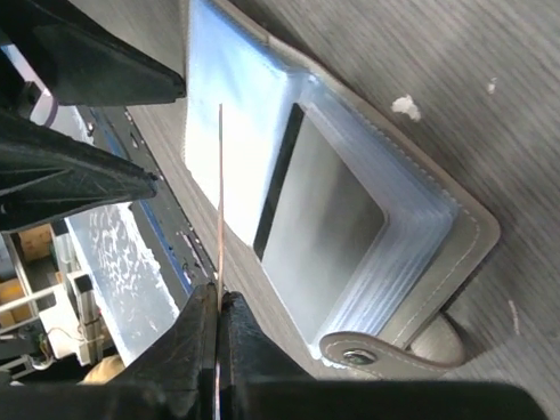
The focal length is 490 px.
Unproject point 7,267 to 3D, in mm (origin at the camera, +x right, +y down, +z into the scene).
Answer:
(-2016, 423, 3443)

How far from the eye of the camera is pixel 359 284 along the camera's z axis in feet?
0.531

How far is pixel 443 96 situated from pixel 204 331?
8.7cm

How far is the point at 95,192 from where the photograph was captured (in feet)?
0.681

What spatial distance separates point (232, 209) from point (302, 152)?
0.071 metres

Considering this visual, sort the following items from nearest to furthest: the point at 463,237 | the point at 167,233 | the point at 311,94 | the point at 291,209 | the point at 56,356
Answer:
the point at 463,237
the point at 311,94
the point at 291,209
the point at 167,233
the point at 56,356

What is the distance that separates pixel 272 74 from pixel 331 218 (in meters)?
0.053

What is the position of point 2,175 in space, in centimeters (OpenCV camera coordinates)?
(-11.6, -1.5, 19.6)

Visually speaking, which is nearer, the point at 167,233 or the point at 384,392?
the point at 384,392

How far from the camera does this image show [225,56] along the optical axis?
7.22 inches

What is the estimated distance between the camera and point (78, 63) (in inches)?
8.96

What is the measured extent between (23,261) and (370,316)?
3.917 m

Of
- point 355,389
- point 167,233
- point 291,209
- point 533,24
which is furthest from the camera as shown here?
point 167,233

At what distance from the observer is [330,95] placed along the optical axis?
0.162 meters

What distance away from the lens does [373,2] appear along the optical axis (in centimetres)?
14.5

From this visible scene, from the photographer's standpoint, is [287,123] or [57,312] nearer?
[287,123]

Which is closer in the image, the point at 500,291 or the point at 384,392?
the point at 384,392

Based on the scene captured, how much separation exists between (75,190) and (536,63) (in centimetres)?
17.3

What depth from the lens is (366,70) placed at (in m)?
0.155

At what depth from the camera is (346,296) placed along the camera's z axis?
6.68 inches

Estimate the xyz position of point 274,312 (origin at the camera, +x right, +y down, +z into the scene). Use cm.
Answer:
(-0.3, 5.5, 26.2)

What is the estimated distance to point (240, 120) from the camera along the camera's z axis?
0.194 metres

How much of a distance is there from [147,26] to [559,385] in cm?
25.8
